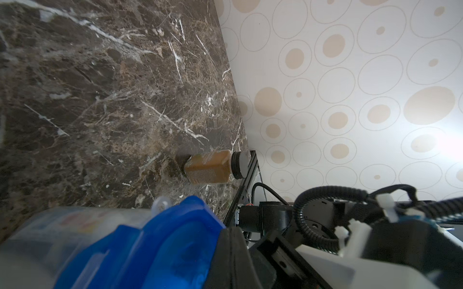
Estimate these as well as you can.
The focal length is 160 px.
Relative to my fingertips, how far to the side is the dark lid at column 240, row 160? 18 millimetres right
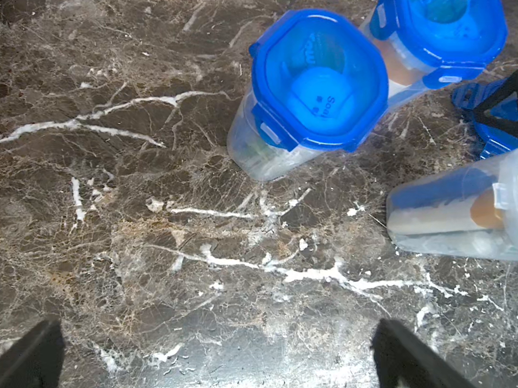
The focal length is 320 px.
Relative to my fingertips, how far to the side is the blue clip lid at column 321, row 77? 62 millimetres right
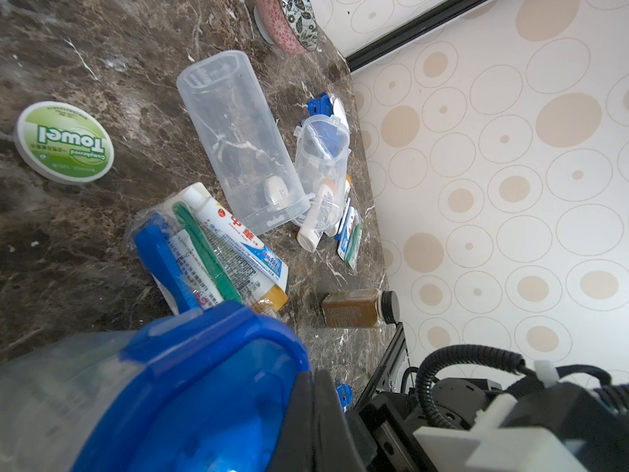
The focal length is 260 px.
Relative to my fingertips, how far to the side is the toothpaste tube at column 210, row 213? 72 millimetres left
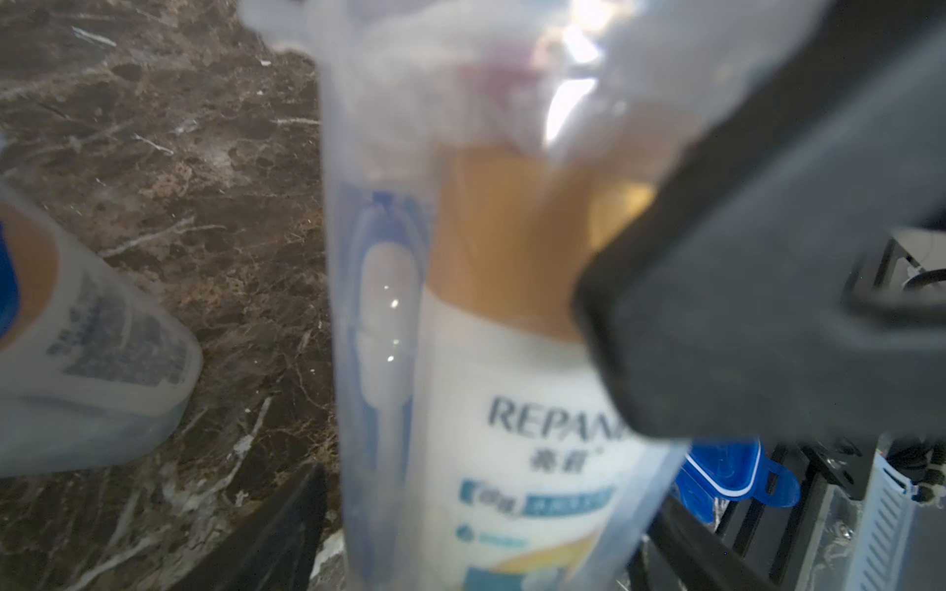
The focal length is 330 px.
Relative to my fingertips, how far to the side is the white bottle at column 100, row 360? 119 millimetres left
